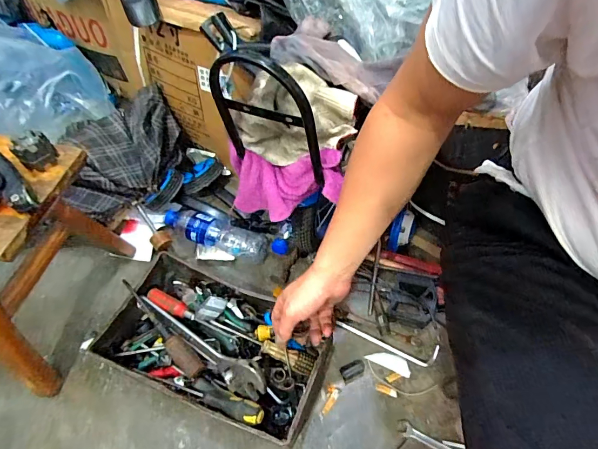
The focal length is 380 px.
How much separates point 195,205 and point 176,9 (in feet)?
1.33

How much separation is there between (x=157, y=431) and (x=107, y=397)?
117mm

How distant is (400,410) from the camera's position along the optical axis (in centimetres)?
66.4

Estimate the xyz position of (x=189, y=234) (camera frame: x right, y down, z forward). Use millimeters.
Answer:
(-232, 21, 827)

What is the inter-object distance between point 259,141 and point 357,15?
9.69 inches

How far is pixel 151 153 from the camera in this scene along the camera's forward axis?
836 mm

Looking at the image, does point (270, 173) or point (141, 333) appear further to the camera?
point (141, 333)

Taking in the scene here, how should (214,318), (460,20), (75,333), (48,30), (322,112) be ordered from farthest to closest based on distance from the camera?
(48,30) > (75,333) > (214,318) > (322,112) > (460,20)

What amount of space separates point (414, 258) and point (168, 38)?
2.135 feet

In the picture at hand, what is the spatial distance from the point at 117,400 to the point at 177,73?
62.6cm

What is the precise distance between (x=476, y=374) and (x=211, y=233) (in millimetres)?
630

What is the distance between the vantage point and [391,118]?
0.37 meters

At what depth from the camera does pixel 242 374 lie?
59.7 cm

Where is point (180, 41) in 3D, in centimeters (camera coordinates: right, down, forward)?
(-21.6, -33.5, 71.1)

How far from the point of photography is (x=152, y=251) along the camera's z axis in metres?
0.87

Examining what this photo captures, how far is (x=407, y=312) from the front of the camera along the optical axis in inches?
29.05

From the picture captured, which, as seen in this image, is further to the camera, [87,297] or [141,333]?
[87,297]

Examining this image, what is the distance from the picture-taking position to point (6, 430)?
0.68 metres

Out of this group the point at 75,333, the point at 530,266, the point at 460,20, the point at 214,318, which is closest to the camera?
the point at 460,20

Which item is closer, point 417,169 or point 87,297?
point 417,169

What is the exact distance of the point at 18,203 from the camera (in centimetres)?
41.2

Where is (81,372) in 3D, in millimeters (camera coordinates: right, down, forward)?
(-399, 273, 728)

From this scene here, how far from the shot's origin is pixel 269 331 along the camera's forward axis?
2.186 ft
